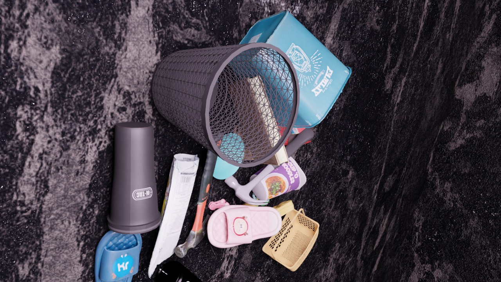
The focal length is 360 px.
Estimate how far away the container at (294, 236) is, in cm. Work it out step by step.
Opposite edges: (303, 209), (269, 256)
True span parallel to the image plane ≈ 19.7 cm
Span in the image = √((303 - 269)² + (256 - 209)²) = 58 px
Depth = focal length × true span / span in the image = 360 × 19.7 / 58 = 122.3 cm
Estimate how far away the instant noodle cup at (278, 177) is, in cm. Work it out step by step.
Opposite edges: (257, 199), (299, 165)
True span parallel to the image plane ≈ 15.8 cm
Span in the image = √((299 - 257)² + (199 - 165)²) = 54 px
Depth = focal length × true span / span in the image = 360 × 15.8 / 54 = 105.3 cm
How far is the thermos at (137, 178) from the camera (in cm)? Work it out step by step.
Opposite edges: (134, 122), (133, 234)
True span parallel to the image plane ≈ 22.5 cm
Span in the image = √((134 - 133)² + (234 - 122)²) = 112 px
Depth = focal length × true span / span in the image = 360 × 22.5 / 112 = 72.3 cm
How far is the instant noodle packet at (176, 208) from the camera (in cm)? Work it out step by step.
Opposite edges: (177, 153), (150, 277)
True span parallel to the image plane ≈ 29.7 cm
Span in the image = √((177 - 150)² + (277 - 153)²) = 127 px
Depth = focal length × true span / span in the image = 360 × 29.7 / 127 = 84.2 cm
